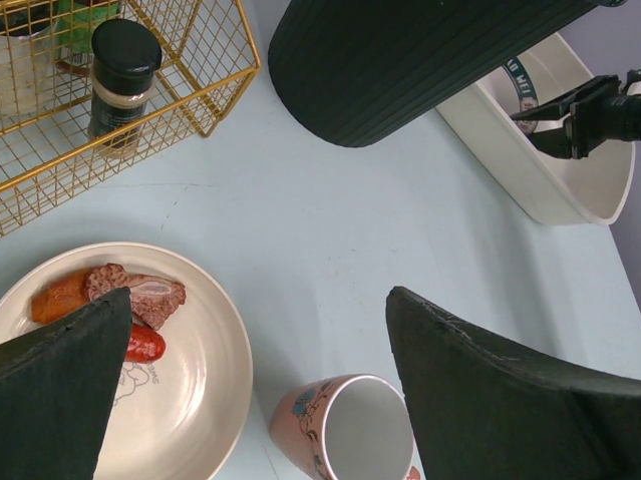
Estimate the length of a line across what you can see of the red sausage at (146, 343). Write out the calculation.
Real size ≈ 2.6 cm
Endpoints: (143, 363), (150, 328)
Size in the image = √((150 − 143)² + (363 − 328)²) = 36 px
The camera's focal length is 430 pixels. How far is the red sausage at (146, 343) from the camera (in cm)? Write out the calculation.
Distance from the camera = focal length × real size ÷ size in the image = 430 × 2.6 ÷ 36 = 31.1 cm
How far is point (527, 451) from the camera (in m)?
0.070
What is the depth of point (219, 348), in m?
0.365
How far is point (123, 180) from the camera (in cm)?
37.9
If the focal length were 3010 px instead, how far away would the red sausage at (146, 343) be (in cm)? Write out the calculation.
Distance from the camera = focal length × real size ÷ size in the image = 3010 × 2.6 ÷ 36 = 217.4 cm
